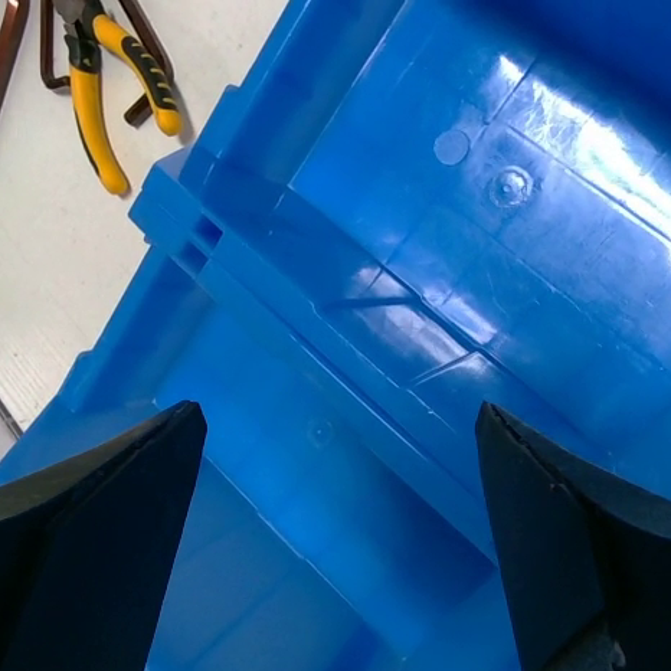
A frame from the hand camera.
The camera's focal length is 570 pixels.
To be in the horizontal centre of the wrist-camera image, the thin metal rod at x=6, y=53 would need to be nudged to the right.
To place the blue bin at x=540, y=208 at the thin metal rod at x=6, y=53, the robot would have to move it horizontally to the left in the image.
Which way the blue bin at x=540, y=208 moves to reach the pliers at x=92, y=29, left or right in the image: left.
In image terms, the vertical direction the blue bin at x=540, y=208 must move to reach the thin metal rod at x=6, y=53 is up.
